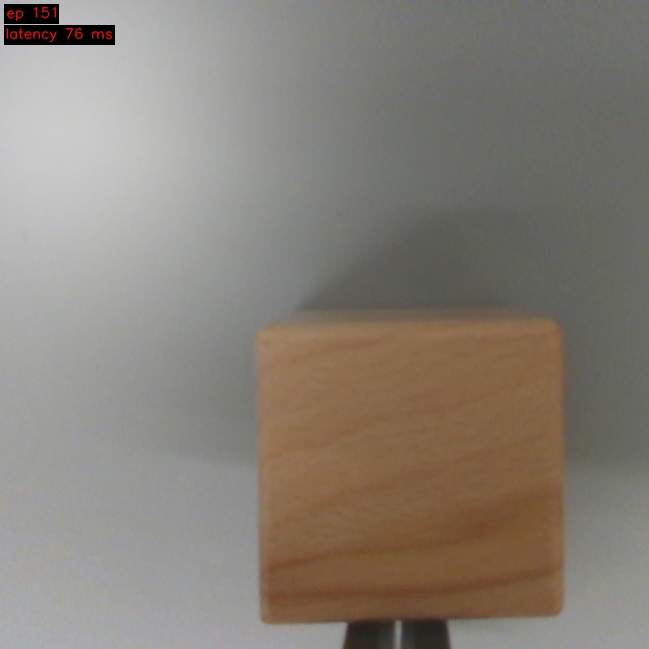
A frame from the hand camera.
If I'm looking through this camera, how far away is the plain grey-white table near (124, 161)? 0.155 m
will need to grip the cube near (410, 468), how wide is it 0.043 m
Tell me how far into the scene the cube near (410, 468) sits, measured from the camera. 0.116 m
